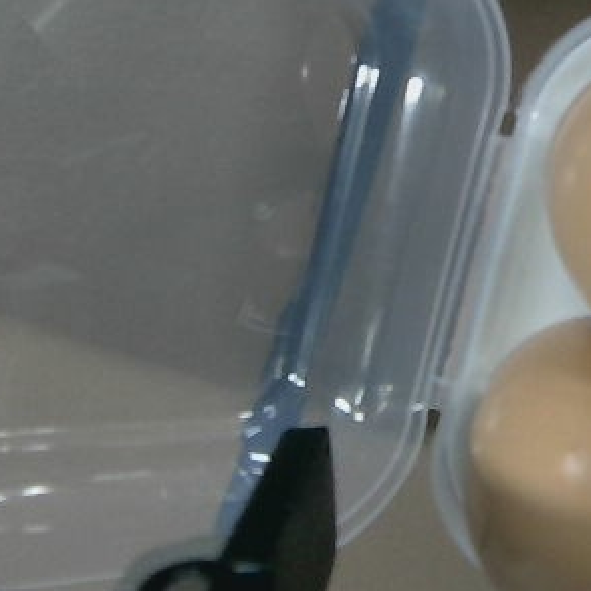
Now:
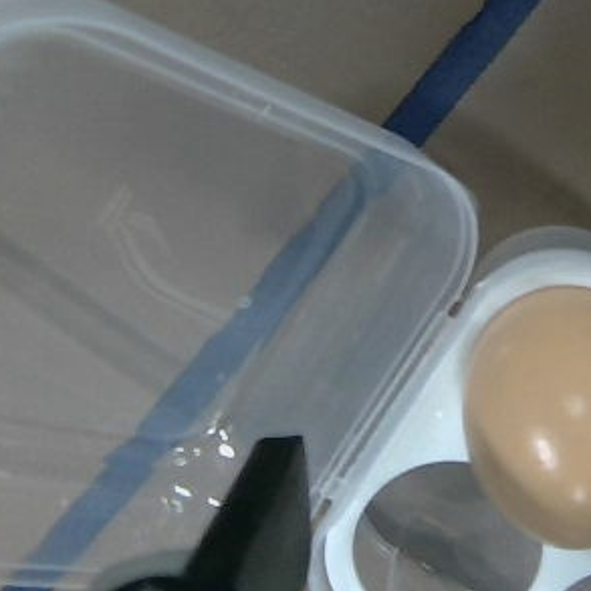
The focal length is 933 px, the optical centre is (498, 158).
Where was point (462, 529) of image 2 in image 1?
out of view
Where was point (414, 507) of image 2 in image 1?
hidden
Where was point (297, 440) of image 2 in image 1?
on the gripper
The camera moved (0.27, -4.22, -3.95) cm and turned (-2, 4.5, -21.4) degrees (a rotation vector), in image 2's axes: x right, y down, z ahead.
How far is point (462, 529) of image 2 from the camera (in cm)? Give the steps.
Same point in image 1: out of view, so can't triangulate
Depth ≈ 22.1 cm
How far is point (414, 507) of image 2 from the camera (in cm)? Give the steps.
Same point in image 1: hidden, so can't triangulate
Depth ≈ 22.1 cm
